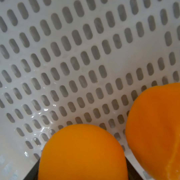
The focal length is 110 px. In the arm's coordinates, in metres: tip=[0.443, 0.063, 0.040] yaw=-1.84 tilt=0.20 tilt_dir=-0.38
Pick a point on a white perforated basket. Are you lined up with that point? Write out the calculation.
White perforated basket: at (44, 68)
Spot straight below the gripper: (82, 146)
Gap right in the picture ≈ -0.031 m
Gap up in the picture ≈ 0.072 m
Picture right, in the arm's axes = (cos(yaw), sin(yaw)) = (cos(-1.84), sin(-1.84)) = (-0.266, -0.964)
Picture up, in the arm's axes = (-sin(yaw), cos(yaw)) = (0.964, -0.266)
Move = gap right × picture right + gap up × picture up = -0.031 × (-0.266, -0.964) + 0.072 × (0.964, -0.266) = (0.078, 0.011) m
Goal = tip + move = (0.443, 0.063) + (0.078, 0.011) = (0.521, 0.074) m
Length of the move = √(0.078² + 0.011²) = 0.079 m
Lined up (within 0.02 m)? 0.079 ≥ 0.02, so no
